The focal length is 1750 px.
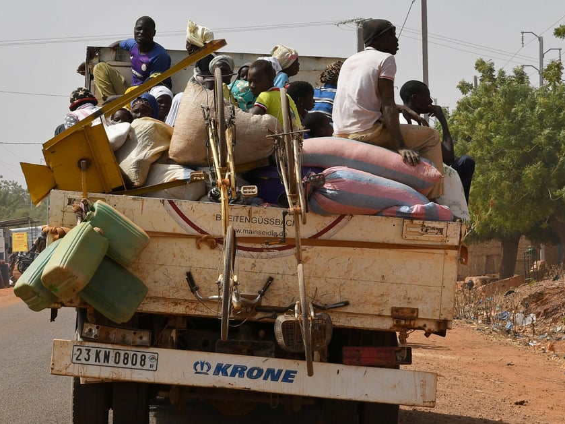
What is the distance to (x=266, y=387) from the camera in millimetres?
9063

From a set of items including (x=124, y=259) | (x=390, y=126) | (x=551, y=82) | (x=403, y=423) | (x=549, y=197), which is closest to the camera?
(x=124, y=259)

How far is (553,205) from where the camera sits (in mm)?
51807

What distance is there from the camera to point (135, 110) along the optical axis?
14.0 meters

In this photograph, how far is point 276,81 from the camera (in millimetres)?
14698

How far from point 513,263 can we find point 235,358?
168 feet

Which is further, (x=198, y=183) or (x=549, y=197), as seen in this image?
(x=549, y=197)

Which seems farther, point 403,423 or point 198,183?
point 403,423

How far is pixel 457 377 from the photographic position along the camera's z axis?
1746 cm

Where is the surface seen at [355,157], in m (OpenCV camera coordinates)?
(0.43, -0.32, 10.18)

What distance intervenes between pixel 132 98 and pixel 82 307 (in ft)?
4.53

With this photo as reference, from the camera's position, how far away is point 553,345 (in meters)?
23.6

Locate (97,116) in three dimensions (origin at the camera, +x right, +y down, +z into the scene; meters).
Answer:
(-1.03, -0.53, 9.68)

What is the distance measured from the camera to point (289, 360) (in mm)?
9097

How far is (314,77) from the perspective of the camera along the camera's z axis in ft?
62.6

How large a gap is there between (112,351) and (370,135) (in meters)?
2.48

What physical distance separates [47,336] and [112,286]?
15853 mm

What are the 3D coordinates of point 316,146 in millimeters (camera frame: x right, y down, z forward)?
(200, -381, 10202)

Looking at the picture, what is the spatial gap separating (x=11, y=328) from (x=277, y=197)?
17.9 metres

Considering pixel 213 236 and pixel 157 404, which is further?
pixel 157 404

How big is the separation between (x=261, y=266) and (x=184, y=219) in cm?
48

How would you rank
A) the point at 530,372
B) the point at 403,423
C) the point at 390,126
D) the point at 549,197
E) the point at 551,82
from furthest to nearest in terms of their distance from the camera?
the point at 549,197, the point at 551,82, the point at 530,372, the point at 403,423, the point at 390,126

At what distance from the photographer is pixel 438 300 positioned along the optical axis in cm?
931
